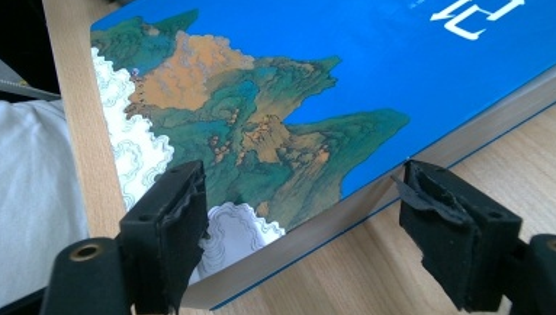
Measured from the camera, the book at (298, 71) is 0.126m away.
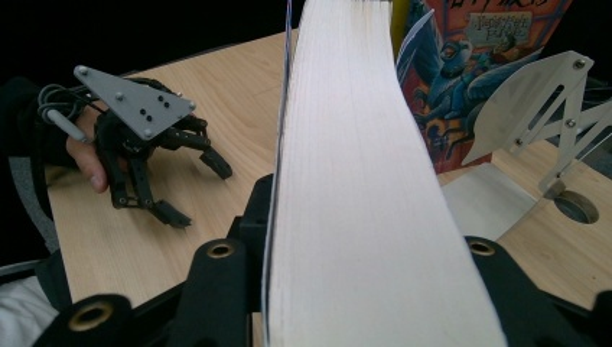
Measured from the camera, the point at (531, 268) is 0.324m away.
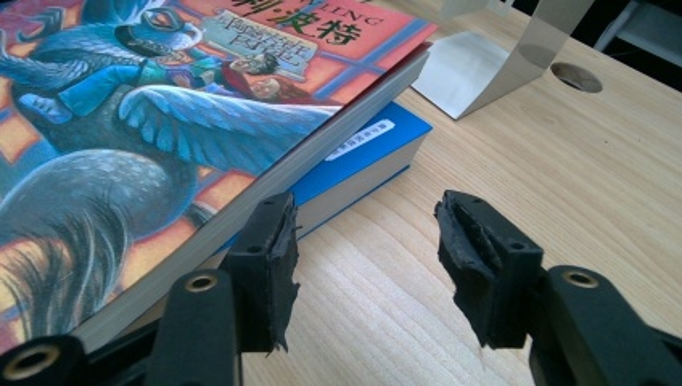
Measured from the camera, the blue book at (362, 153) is 0.164m away.
